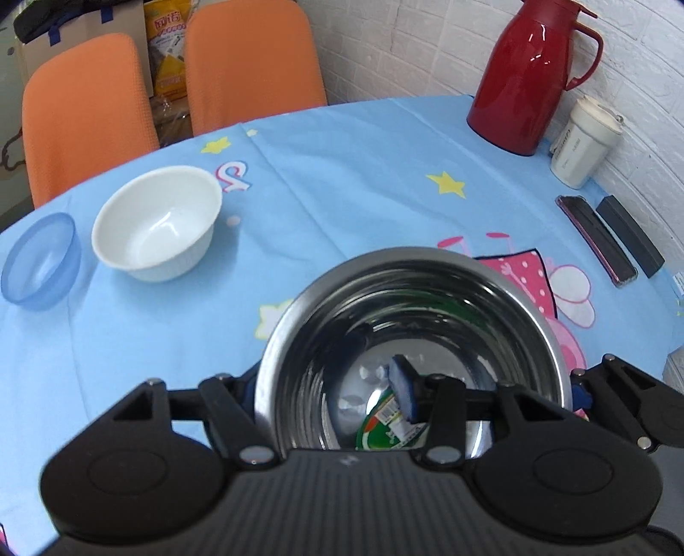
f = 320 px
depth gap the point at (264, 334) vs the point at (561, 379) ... 9.8 cm
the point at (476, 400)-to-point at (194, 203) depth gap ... 16.0 cm
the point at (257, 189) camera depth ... 30.1 cm
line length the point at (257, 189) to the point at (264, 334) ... 15.9 cm
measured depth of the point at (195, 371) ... 19.3 cm
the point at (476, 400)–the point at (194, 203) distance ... 26.3 cm
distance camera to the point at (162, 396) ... 7.9 cm
